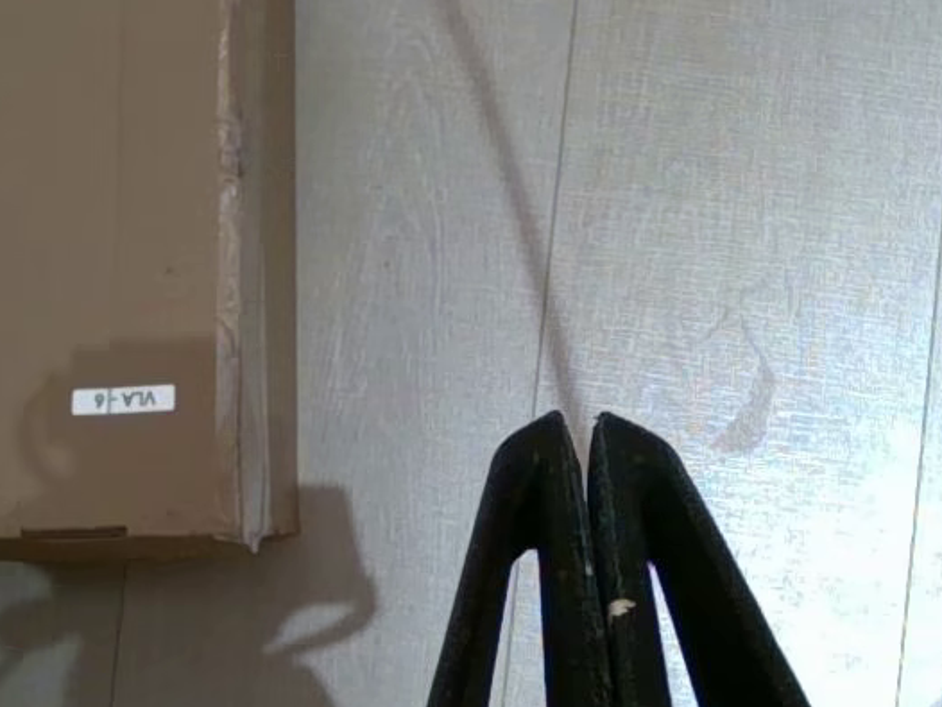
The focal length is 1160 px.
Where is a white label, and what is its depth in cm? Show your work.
Pixel: (144, 400)
Endpoints: (71, 403), (173, 398)
Span in the image = √((173 - 71)² + (403 - 398)²) = 102 px
Physical span ≈ 4.1 cm
Depth = focal length · physical span / span in the image = 1160 · 4.1 / 102 = 46.6 cm
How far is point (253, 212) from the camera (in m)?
0.503
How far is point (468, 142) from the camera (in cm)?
61.2
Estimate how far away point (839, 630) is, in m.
0.618
